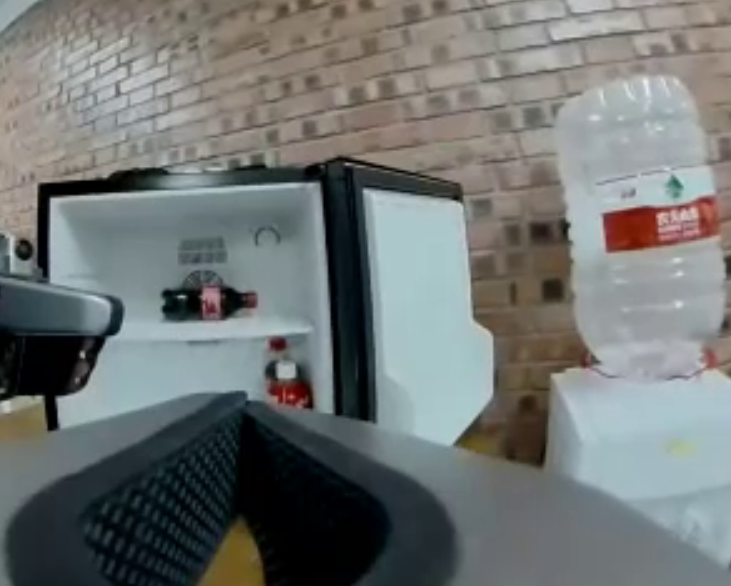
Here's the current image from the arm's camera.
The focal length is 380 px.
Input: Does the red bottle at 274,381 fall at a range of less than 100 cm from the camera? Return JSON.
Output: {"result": true}
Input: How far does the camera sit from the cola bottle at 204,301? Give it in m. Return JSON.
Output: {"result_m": 0.592}
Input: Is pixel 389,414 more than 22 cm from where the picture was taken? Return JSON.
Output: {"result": true}
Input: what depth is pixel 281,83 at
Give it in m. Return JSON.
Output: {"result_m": 0.856}
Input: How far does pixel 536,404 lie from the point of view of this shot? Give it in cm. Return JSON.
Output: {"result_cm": 85.9}
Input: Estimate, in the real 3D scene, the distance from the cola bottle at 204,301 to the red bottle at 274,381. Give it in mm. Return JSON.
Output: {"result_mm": 180}
